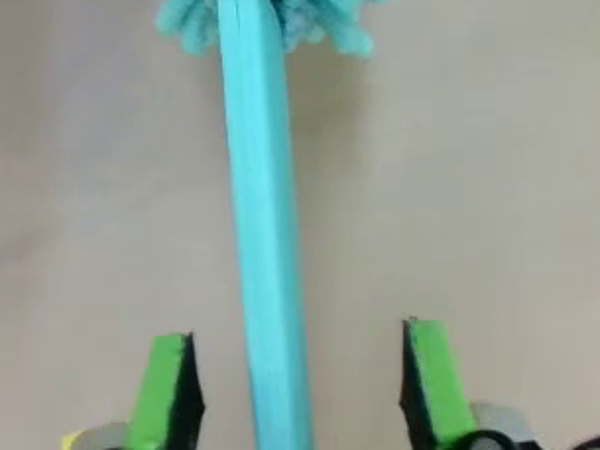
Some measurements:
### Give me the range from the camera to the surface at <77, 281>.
34.9 cm

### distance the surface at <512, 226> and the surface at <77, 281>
21.9 cm

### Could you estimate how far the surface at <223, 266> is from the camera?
34.8 cm

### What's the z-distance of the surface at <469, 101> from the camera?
34.9 cm

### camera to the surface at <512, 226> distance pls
34.6 cm

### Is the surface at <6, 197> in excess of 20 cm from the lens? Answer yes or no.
yes

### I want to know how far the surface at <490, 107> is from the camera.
34.9 cm

